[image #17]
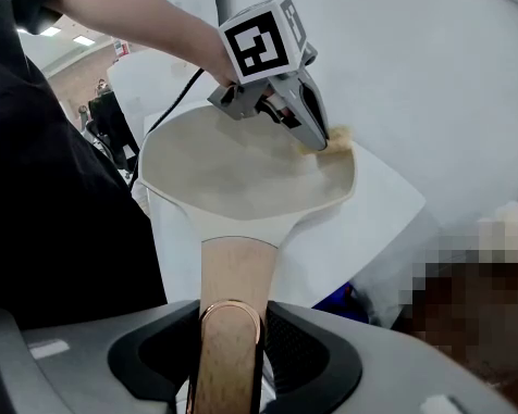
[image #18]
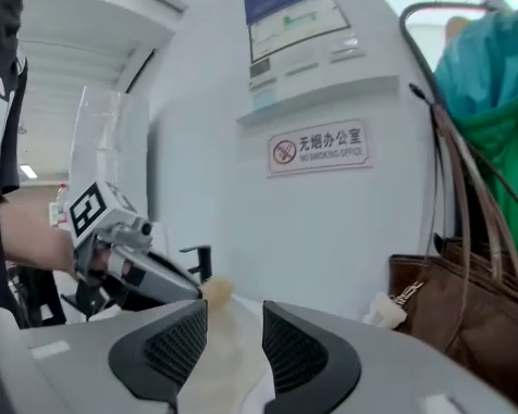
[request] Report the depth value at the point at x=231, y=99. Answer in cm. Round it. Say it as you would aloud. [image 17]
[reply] Twenty-one centimetres
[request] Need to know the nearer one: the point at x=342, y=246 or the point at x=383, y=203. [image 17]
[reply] The point at x=342, y=246
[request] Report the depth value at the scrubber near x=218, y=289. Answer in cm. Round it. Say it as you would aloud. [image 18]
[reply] Fifteen centimetres
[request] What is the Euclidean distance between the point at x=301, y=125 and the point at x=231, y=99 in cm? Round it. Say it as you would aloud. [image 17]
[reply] Ten centimetres
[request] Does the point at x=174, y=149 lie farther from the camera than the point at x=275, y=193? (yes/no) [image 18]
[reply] Yes
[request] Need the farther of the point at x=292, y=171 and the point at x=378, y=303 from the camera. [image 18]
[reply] The point at x=292, y=171
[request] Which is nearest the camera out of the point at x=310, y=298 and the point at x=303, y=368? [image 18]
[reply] The point at x=303, y=368
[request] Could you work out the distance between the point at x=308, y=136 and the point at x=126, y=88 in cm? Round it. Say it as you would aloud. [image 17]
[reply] Sixty-five centimetres
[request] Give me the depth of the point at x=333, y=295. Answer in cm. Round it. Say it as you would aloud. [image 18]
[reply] Thirty-five centimetres
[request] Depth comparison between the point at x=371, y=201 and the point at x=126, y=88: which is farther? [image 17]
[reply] The point at x=126, y=88
